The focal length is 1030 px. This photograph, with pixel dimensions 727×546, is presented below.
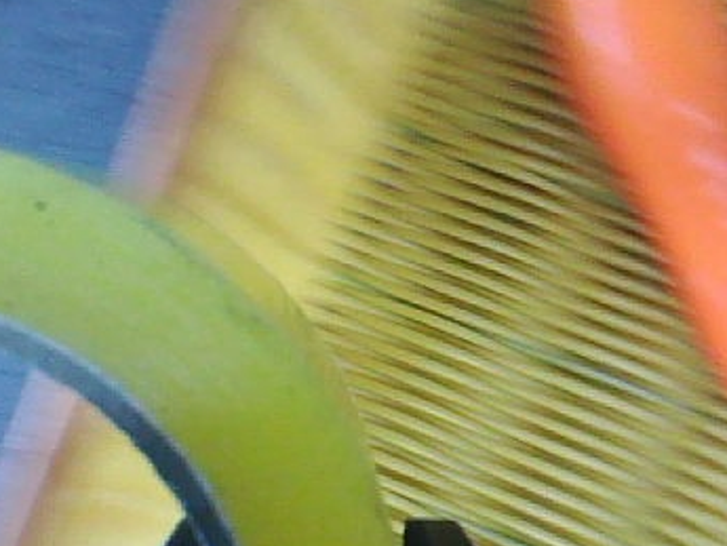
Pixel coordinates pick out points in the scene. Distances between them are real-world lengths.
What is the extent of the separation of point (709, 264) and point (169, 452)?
19.6 cm

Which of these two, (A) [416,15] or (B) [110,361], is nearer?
(B) [110,361]

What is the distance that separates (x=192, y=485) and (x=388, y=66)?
208 mm

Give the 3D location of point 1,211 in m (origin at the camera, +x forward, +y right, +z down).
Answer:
(0.082, -0.029, -0.005)

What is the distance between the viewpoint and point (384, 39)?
274 mm

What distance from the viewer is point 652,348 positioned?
0.897 ft

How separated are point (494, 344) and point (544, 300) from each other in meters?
0.02

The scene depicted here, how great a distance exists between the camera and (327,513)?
88mm

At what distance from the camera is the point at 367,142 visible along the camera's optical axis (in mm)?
279

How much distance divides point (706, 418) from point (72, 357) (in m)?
0.22

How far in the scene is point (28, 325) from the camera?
8.2 centimetres

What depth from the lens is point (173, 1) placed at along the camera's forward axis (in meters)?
0.30

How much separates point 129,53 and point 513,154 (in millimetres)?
114

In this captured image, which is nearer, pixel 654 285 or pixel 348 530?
pixel 348 530

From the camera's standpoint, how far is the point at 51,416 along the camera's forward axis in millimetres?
207

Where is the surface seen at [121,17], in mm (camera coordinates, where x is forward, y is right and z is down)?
(304, -70, -74)

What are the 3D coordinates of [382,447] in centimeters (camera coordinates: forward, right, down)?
(27.1, 0.5, 4.6)

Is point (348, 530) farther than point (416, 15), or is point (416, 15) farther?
point (416, 15)

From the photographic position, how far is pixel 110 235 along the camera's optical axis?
0.08 m

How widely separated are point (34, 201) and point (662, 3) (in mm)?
197

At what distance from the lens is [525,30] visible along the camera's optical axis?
0.29 meters
